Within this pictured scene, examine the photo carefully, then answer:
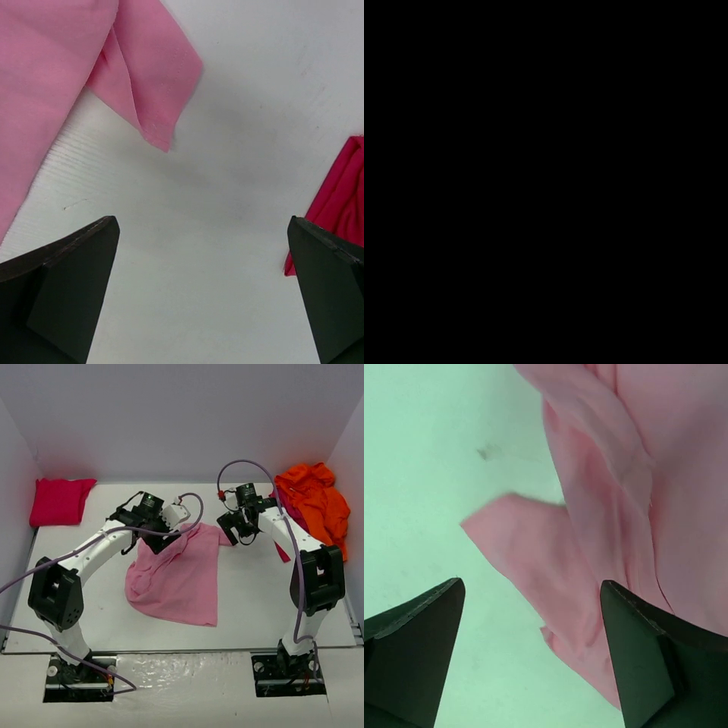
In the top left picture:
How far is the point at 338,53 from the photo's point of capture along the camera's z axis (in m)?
0.225

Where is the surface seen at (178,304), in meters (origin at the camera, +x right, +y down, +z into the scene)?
(-0.003, 0.119, 0.291)

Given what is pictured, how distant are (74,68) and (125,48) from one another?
36 millimetres

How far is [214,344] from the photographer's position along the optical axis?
320 mm

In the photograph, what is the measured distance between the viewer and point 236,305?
1.000 ft

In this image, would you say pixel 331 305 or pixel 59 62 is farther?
pixel 59 62

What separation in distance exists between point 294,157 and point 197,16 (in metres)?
0.136

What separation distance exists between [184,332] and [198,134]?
0.205 meters

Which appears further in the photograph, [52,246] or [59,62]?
[59,62]

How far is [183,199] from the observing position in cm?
24.9

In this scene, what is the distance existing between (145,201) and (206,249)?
75mm

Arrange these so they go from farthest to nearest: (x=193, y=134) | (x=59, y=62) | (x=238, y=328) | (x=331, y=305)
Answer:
1. (x=238, y=328)
2. (x=193, y=134)
3. (x=59, y=62)
4. (x=331, y=305)

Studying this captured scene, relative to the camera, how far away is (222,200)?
256 mm

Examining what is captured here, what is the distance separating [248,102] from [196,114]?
42 millimetres

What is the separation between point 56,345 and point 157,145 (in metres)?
0.158

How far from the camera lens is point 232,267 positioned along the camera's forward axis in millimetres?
285

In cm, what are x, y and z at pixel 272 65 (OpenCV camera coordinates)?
(6.8, -8.8, 22.0)

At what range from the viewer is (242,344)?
0.329 m

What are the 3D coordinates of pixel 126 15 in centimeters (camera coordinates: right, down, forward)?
(-3.5, -10.7, 19.2)

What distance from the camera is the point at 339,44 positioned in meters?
0.222

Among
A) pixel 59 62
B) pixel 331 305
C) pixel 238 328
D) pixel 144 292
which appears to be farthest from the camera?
pixel 238 328

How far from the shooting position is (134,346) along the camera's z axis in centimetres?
30.1

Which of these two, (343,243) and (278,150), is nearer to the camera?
(343,243)
